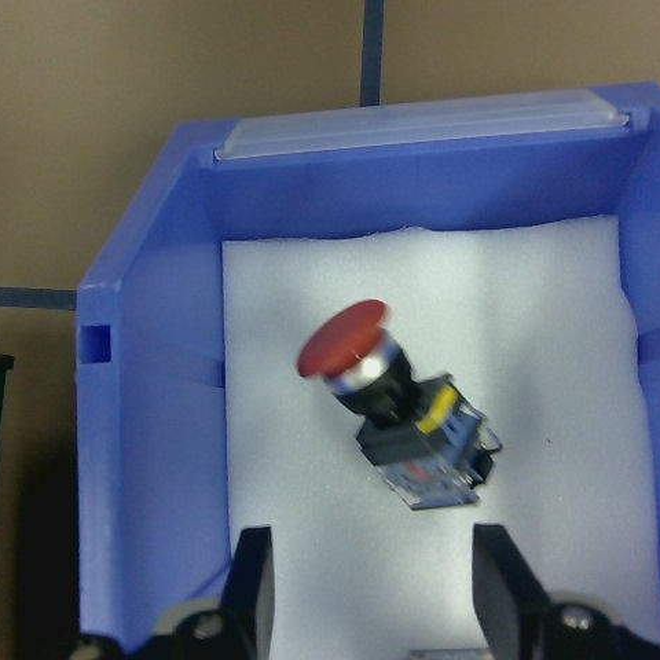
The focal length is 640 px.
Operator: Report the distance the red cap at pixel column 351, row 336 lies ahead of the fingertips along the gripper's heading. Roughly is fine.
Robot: About 0.07 m.
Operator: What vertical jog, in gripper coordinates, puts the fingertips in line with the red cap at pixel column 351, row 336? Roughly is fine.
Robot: 0.05 m up.
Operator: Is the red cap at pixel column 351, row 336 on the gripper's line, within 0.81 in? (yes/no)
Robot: no
